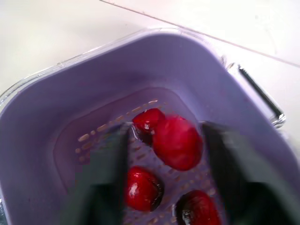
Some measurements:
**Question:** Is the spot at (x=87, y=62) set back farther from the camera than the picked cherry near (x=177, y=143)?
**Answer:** Yep.

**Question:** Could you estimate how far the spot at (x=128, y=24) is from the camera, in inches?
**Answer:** About 8.8 in.

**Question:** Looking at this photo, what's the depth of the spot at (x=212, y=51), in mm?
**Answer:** About 119 mm.

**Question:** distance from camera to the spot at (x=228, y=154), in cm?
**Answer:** About 6.6 cm.

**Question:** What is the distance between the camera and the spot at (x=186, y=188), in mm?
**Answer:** About 153 mm.

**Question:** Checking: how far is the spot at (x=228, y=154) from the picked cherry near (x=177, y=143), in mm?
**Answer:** About 24 mm.

